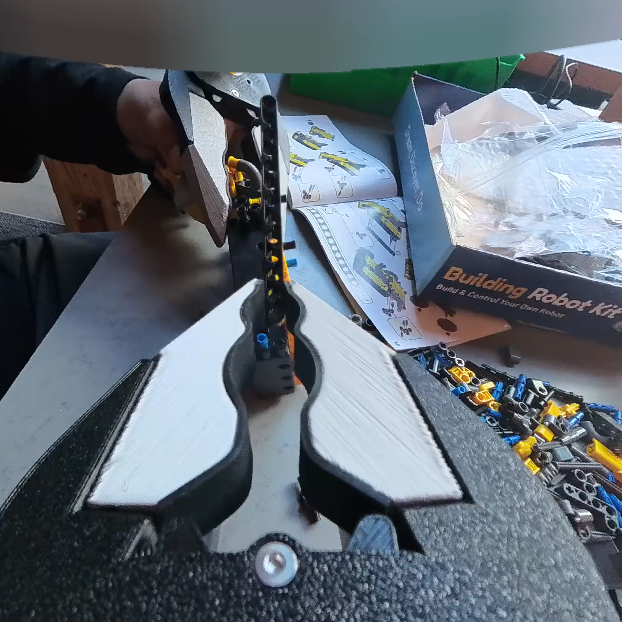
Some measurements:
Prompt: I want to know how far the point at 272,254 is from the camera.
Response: 15.4 centimeters

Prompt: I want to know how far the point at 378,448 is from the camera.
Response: 7.3 centimeters

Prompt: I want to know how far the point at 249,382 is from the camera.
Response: 21.8 centimeters

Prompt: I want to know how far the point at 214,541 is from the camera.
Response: 17.8 centimeters

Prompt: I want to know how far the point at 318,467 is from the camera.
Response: 7.0 centimeters

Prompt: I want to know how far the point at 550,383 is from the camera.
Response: 30.2 centimeters

